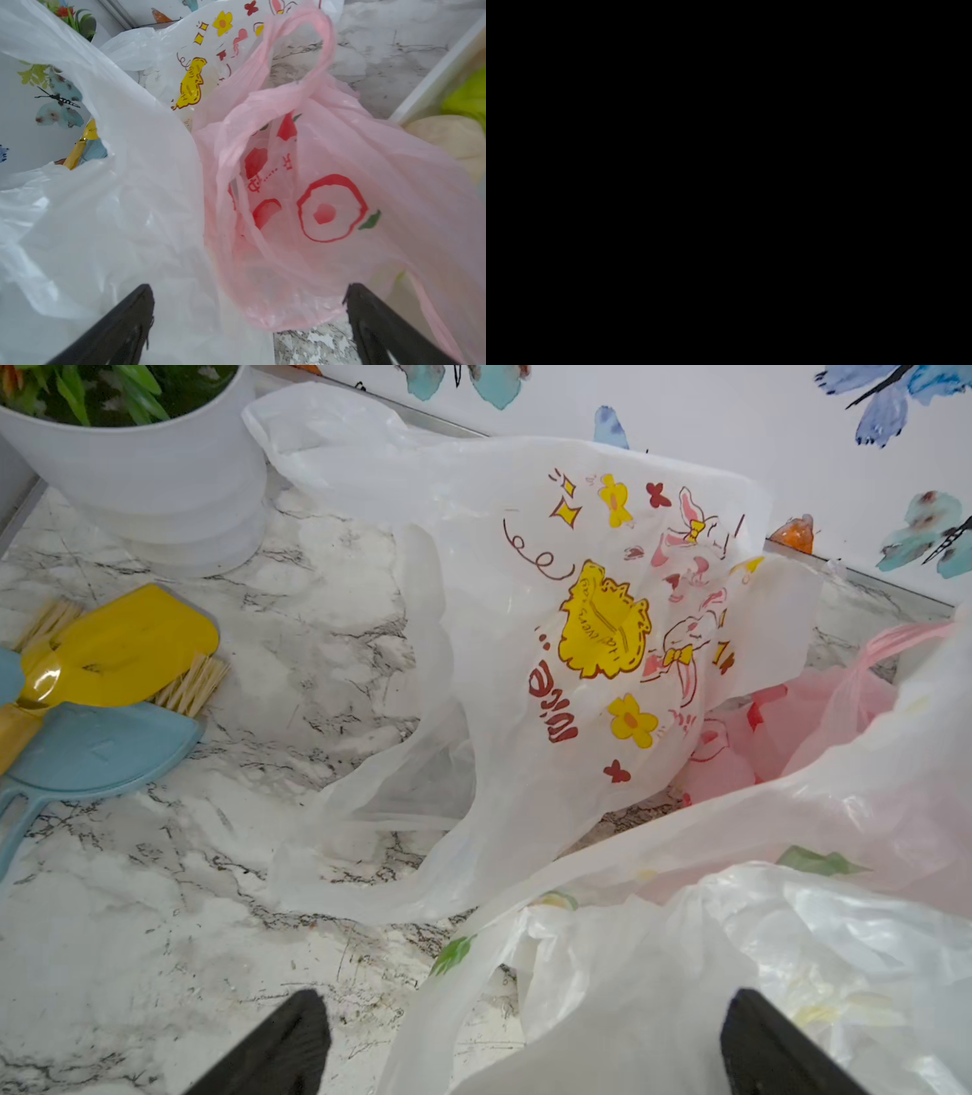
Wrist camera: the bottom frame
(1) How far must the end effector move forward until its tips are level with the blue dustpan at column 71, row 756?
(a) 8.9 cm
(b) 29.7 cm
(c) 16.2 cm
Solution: c
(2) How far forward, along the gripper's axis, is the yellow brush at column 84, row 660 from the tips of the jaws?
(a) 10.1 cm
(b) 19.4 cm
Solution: b
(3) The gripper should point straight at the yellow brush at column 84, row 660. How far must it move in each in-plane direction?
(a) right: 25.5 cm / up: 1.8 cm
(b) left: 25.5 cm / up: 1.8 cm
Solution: b
